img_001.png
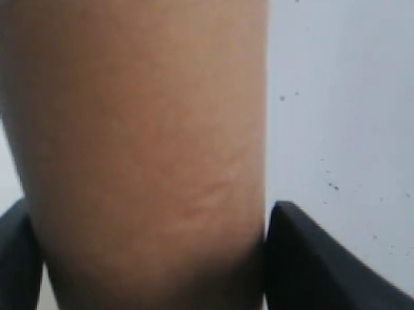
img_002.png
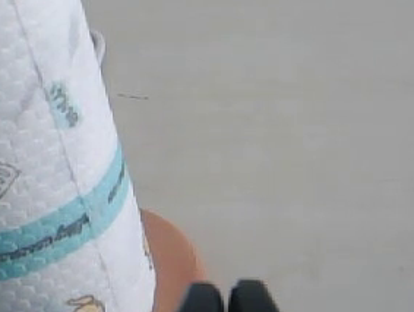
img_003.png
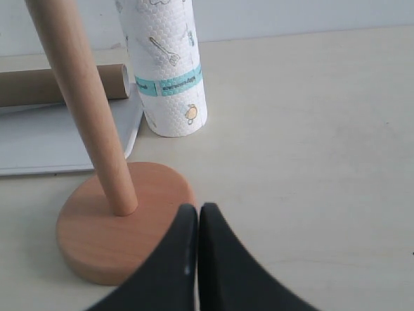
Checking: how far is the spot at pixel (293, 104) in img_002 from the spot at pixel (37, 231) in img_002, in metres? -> 0.257m
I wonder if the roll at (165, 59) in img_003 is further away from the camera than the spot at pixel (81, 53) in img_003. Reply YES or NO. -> YES
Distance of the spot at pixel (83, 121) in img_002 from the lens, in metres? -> 0.215m
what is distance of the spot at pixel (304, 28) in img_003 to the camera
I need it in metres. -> 0.629m
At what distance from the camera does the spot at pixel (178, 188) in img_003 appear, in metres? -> 0.337m
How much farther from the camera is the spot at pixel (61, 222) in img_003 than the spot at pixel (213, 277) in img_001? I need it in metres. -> 0.216m
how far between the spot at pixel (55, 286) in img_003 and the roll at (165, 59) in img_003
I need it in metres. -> 0.239m
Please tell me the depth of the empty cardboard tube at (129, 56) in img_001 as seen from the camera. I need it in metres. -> 0.073m
